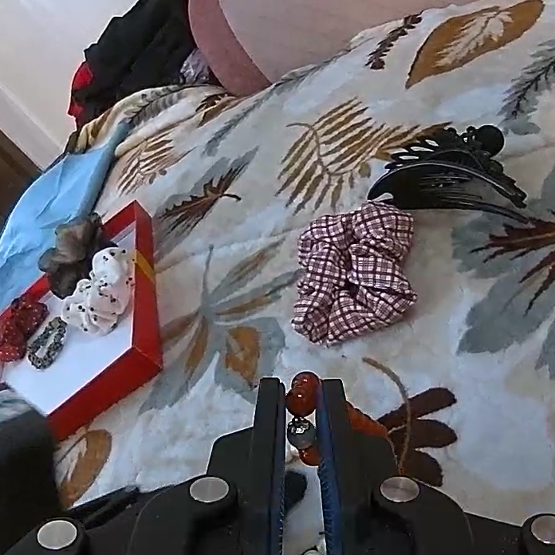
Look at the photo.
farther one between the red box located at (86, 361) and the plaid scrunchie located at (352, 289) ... the red box
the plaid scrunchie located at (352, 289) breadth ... 59 millimetres
